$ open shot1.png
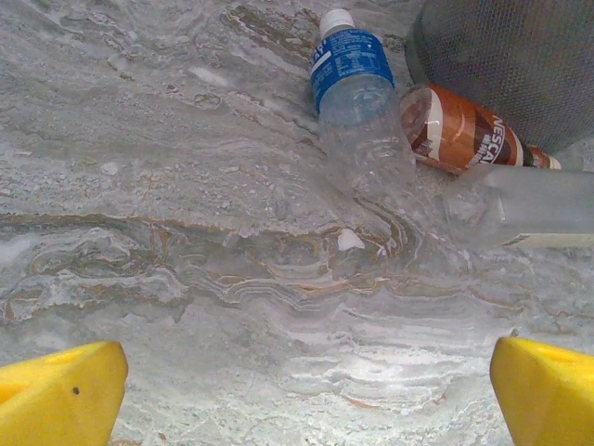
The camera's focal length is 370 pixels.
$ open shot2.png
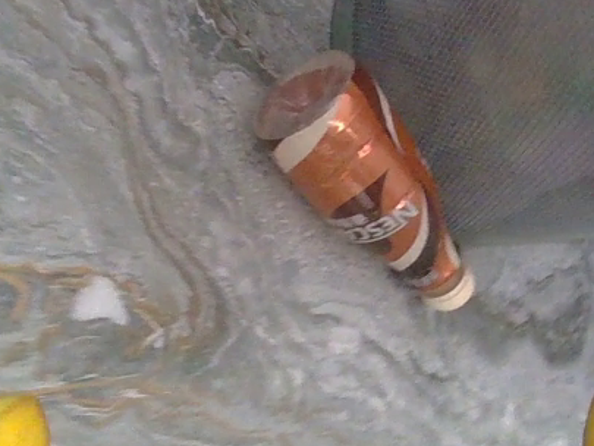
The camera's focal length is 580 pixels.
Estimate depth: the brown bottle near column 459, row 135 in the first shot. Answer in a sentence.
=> The brown bottle near column 459, row 135 in the first shot sits 279 mm from the camera.
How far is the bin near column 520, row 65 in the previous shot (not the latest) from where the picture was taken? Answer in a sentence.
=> The bin near column 520, row 65 in the previous shot (not the latest) lies at roughly 288 mm from the camera.
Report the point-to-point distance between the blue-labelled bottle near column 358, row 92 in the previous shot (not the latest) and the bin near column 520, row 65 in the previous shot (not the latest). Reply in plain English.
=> Straight-line distance, the blue-labelled bottle near column 358, row 92 in the previous shot (not the latest) to the bin near column 520, row 65 in the previous shot (not the latest): 140 mm.
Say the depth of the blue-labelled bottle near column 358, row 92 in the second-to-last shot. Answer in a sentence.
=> The blue-labelled bottle near column 358, row 92 in the second-to-last shot is at a depth of 263 mm.
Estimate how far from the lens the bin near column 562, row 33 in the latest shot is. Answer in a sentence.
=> The distance between the camera and the bin near column 562, row 33 in the latest shot comes out to 242 mm.
